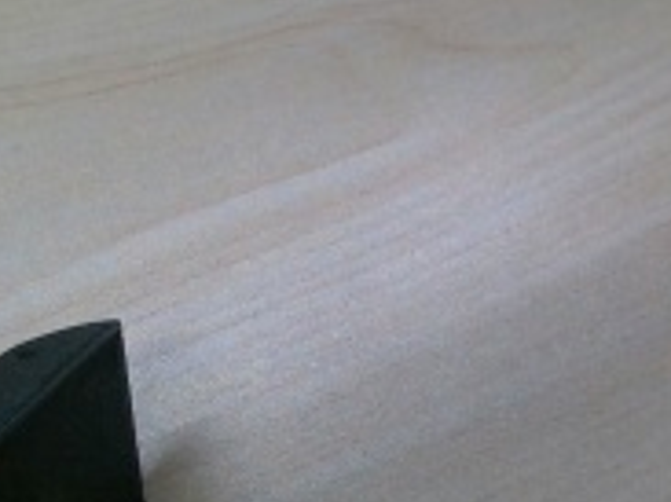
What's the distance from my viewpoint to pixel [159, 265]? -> The distance from the camera to pixel [159, 265] is 12.7 centimeters.
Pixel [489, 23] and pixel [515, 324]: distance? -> The actual distance between pixel [489, 23] and pixel [515, 324] is close to 6.5 centimeters.
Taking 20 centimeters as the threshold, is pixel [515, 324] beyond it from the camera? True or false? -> False
